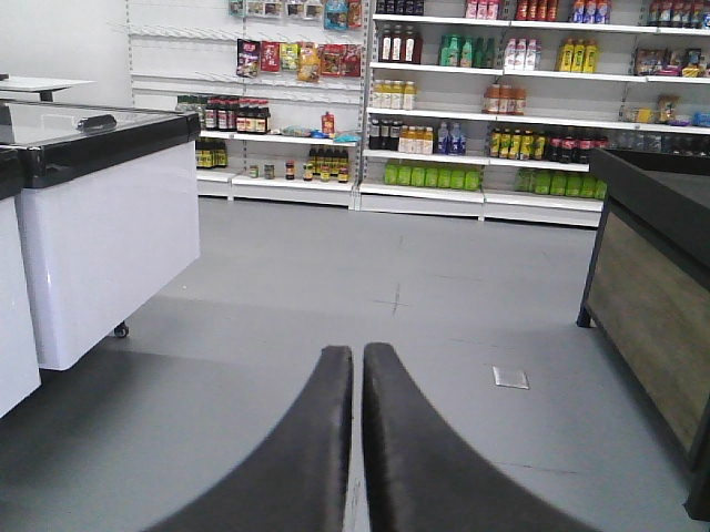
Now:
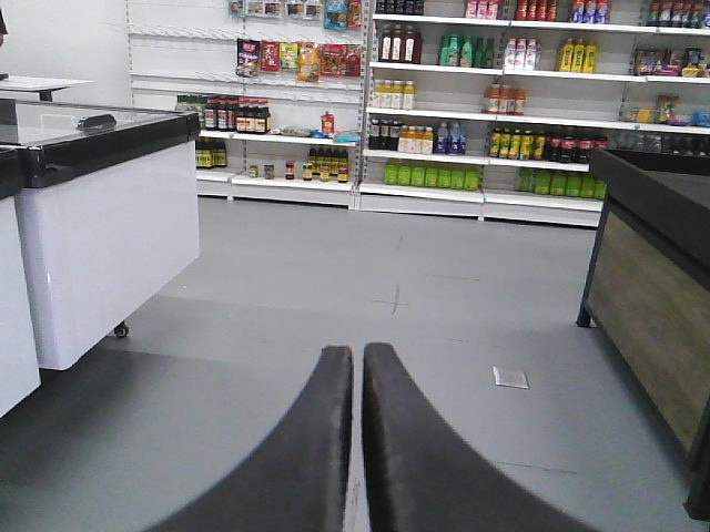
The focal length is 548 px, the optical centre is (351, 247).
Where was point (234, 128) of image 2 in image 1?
[234, 128]
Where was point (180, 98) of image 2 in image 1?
[180, 98]
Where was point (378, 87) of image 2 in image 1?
[379, 87]
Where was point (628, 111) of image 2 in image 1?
[628, 111]
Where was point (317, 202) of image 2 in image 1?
[317, 202]
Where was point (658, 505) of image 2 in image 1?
[658, 506]
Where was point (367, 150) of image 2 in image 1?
[367, 150]
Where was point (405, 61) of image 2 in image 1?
[405, 61]
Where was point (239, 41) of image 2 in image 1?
[239, 41]
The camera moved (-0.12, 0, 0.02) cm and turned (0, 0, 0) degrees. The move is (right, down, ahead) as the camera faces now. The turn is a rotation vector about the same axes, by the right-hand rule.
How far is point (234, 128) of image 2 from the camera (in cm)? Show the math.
In image 1: (234, 128)
Lens distortion: small
Corrected for the turn = (234, 128) rotated by (0, 0, 0) degrees = (234, 128)
Disparity in x = 234 - 234 = 0 px, too small to triangulate
Depth ≈ 401.3 cm
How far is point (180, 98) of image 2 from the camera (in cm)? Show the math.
In image 1: (180, 98)
Lens distortion: small
Corrected for the turn = (180, 98) rotated by (0, 0, 0) degrees = (180, 98)
Disparity in x = 180 - 180 = 0 px, too small to triangulate
Depth ≈ 409.8 cm
